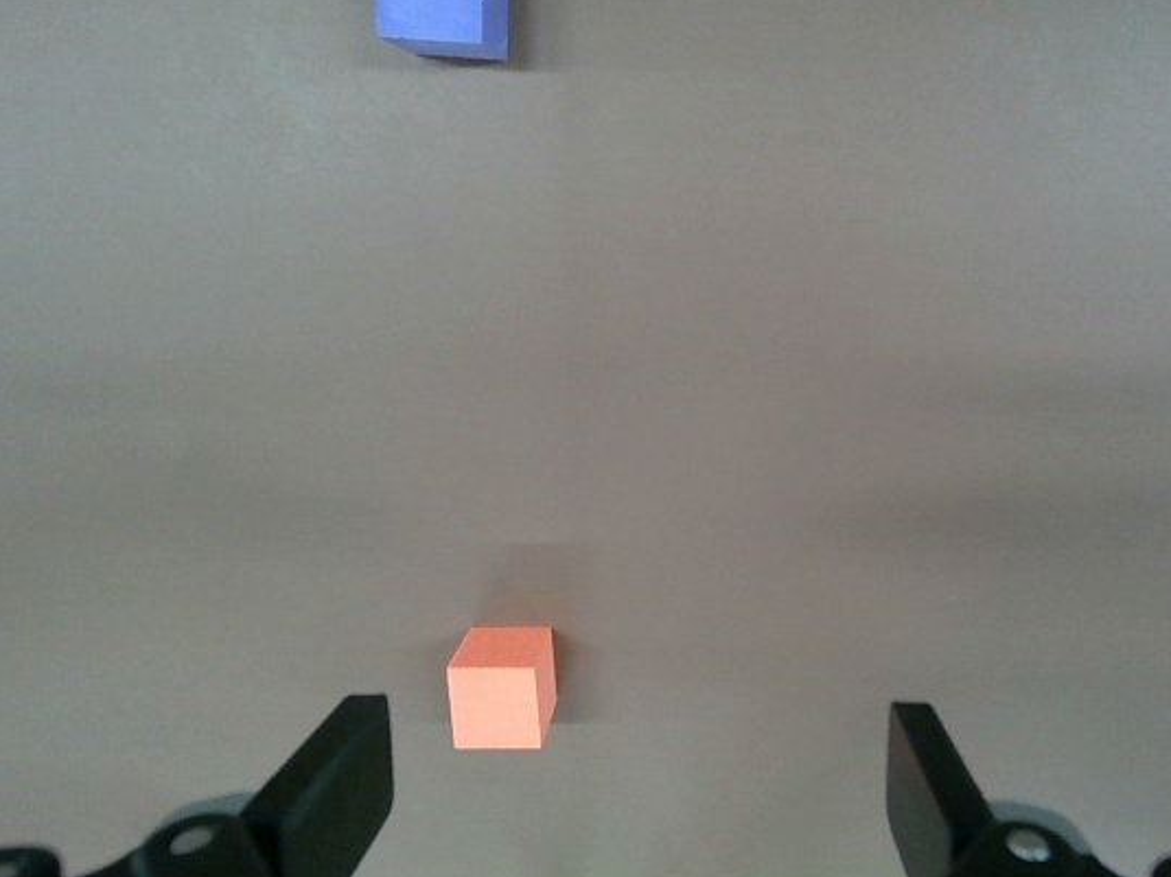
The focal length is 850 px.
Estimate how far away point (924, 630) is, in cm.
61.7
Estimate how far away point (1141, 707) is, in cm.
63.2
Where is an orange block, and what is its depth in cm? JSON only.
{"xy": [502, 674], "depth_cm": 56.7}
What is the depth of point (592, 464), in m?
0.587
